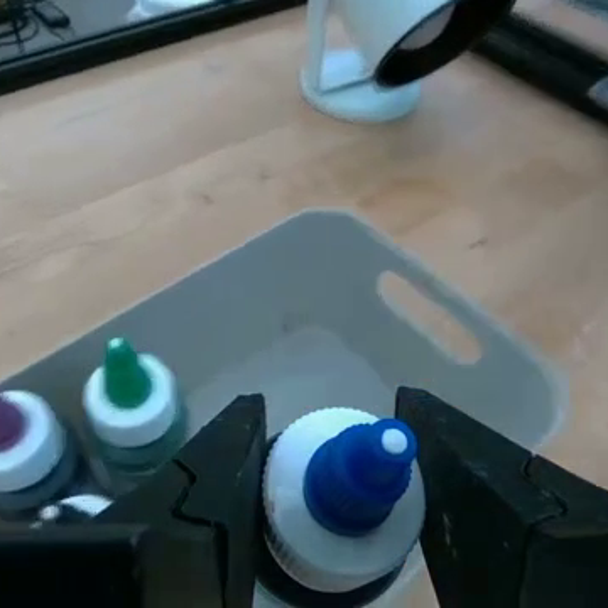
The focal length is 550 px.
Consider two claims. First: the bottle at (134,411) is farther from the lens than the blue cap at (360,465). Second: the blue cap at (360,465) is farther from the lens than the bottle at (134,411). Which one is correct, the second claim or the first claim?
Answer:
the first claim
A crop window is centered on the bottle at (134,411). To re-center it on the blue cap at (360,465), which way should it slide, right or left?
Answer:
right
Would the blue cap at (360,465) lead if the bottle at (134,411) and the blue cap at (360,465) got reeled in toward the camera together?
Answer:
yes
